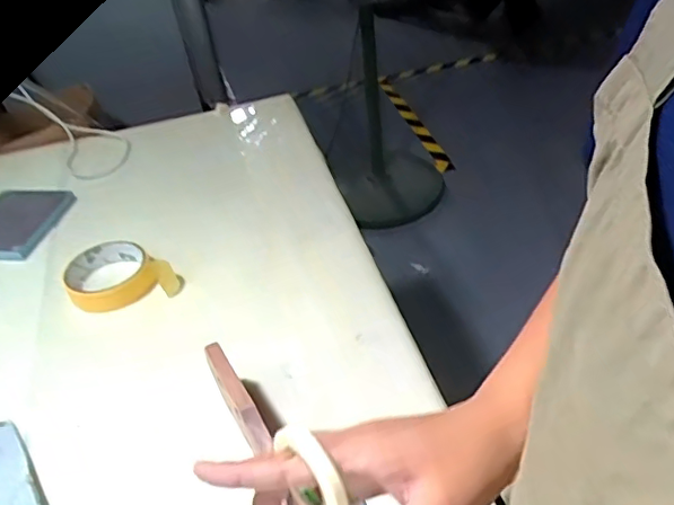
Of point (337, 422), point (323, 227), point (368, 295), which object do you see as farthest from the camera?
point (323, 227)

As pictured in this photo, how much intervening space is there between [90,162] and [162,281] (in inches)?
11.13

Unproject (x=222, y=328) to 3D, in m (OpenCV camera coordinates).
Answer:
(-0.108, 0.073, 0.608)

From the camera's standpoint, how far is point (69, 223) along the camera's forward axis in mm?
749

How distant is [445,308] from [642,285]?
162.0cm

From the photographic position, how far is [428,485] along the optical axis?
0.917ft

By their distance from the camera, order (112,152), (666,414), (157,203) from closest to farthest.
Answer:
(666,414), (157,203), (112,152)

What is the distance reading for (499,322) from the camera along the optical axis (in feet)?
6.147

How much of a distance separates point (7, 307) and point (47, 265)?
0.061m

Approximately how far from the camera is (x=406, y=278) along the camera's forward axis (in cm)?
162.5

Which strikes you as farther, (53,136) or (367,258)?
(53,136)

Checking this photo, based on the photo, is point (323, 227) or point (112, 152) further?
point (112, 152)

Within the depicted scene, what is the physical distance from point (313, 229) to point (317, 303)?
10.4cm

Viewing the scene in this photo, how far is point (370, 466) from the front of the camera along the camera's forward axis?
28.7 cm

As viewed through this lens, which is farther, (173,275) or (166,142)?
(166,142)

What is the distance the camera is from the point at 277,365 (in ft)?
1.827

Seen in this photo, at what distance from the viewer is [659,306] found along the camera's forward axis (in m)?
0.147

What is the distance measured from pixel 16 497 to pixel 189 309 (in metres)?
0.215

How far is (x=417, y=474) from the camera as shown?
0.935 feet

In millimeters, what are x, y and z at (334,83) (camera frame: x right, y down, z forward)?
(-7, -552, 2068)

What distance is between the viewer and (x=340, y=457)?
288 millimetres

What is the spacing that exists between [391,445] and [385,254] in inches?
52.28

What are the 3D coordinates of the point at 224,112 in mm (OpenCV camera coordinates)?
(-160, -199, 903)
